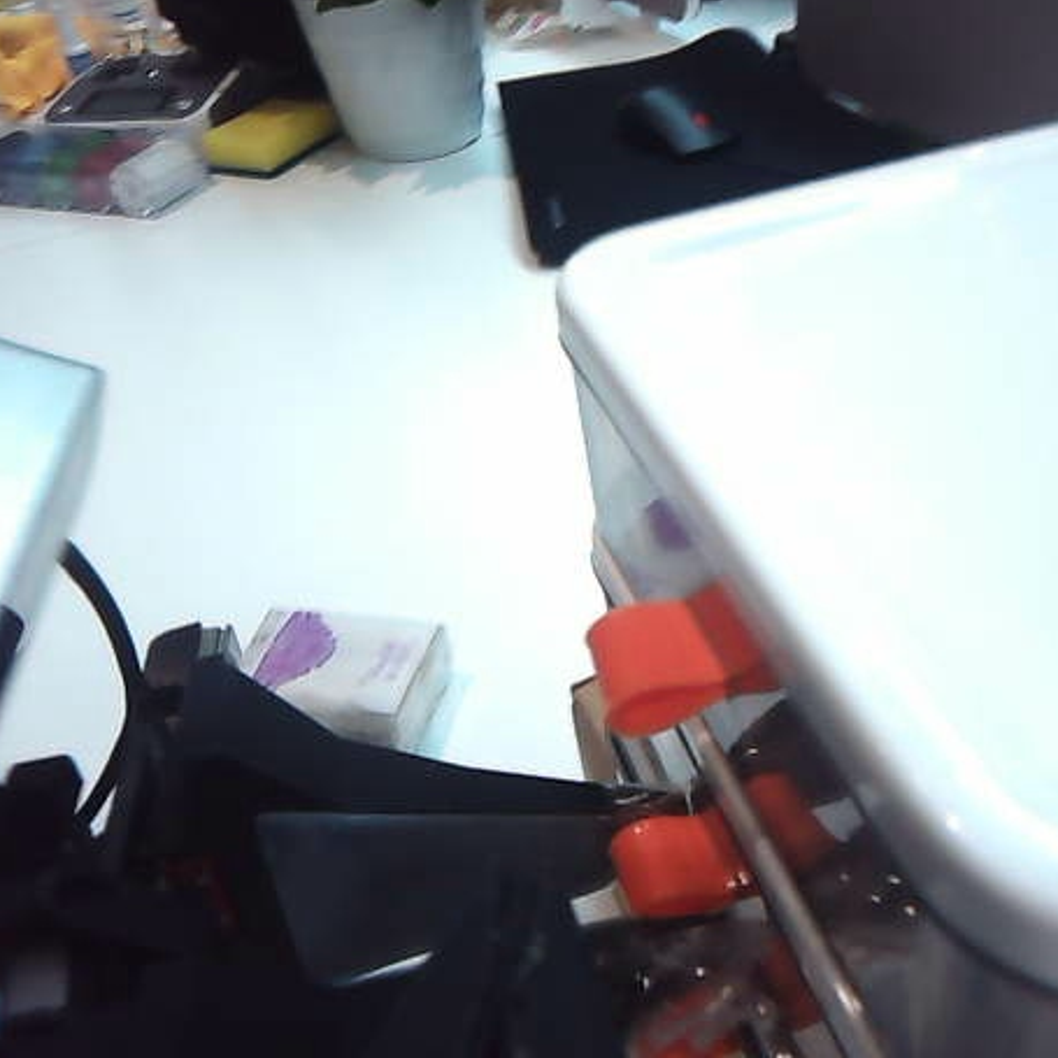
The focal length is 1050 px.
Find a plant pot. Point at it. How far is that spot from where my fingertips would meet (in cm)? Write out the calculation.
Where the fingertips would meet: at (526, 908), depth ~ 9.6 cm
Plant pot: at (396, 59), depth ~ 82.2 cm
Ahead = object depth - fingertip depth = 82.2 - 9.6 = 72.6 cm
Right of the fingertips ~ -16.8 cm
Down from the fingertips ~ -37.6 cm
Distance = sqrt(ahead**2 + right**2 + down**2) = sqrt(72.6**2 + (-16.8)**2 + (-37.6)**2) = 83.5 cm
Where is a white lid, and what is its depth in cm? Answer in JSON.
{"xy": [996, 412], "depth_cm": 12.5}
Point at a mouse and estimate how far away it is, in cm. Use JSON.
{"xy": [661, 117], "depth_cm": 79.5}
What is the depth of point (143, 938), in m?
0.15
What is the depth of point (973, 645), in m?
0.10
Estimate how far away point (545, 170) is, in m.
0.79
